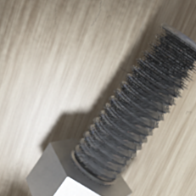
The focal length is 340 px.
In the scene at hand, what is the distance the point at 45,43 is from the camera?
126 millimetres

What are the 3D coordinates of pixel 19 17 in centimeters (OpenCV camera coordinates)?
(-2.8, -2.9, 12.3)

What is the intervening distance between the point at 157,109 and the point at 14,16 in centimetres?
6.1

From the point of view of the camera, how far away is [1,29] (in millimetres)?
125

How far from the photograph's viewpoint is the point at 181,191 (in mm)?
144

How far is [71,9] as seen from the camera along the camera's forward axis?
12.3cm

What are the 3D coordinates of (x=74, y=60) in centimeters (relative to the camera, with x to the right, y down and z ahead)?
(-0.9, -1.4, 12.8)

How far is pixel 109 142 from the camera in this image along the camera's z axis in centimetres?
11.2

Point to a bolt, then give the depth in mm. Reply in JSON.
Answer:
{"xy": [104, 152], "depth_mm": 113}

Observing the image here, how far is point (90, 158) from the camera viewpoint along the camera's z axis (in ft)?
0.374

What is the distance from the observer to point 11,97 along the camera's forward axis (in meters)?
0.132

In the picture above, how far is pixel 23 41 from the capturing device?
126 millimetres
